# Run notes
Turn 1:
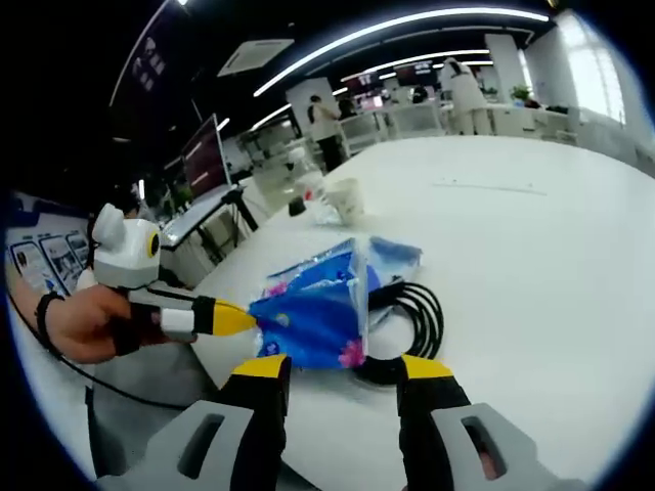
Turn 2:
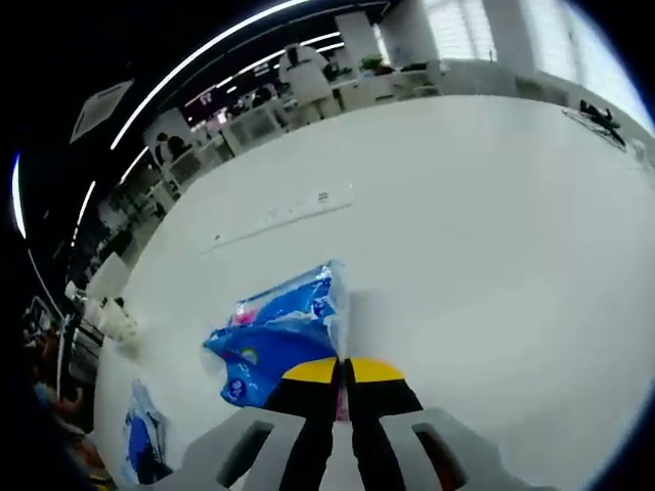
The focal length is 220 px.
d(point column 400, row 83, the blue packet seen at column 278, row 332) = 343 centimeters
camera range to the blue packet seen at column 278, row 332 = 13 centimeters
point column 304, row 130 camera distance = 71 centimeters
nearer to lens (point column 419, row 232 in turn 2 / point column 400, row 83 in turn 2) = point column 419, row 232 in turn 2
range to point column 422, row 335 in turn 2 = 15 centimeters
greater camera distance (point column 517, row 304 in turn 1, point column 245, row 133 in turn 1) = point column 245, row 133 in turn 1
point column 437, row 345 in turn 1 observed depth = 18 centimeters
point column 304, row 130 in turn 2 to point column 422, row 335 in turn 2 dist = 79 centimeters
